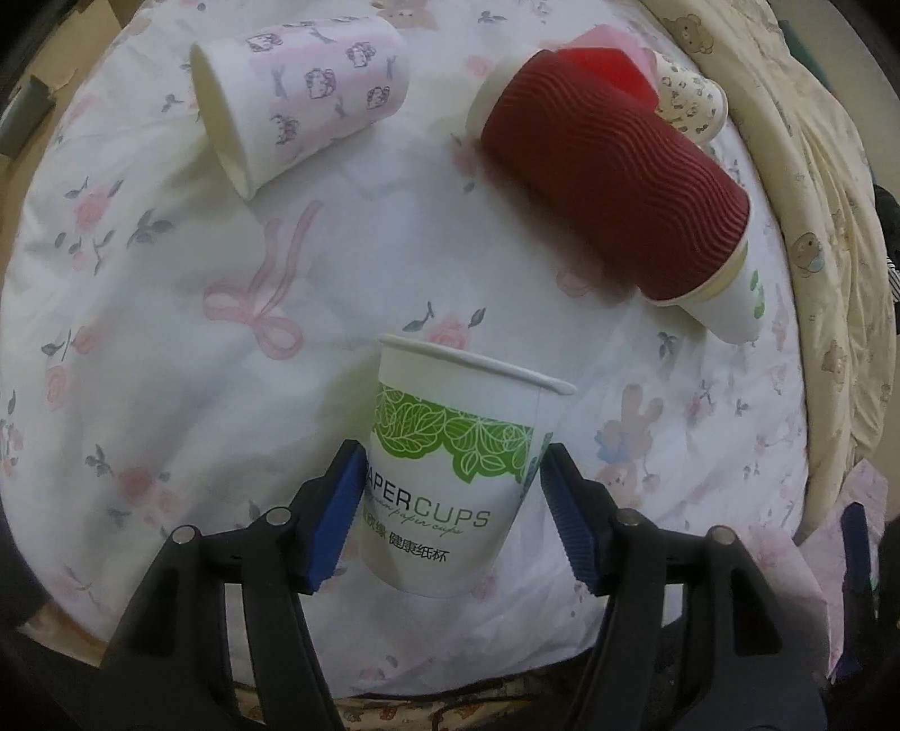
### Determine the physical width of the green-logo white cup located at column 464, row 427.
approx. 2.0 in

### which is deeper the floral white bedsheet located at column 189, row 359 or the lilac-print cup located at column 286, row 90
the floral white bedsheet

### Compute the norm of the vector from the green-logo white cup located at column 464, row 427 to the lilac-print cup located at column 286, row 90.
approx. 4.4 in

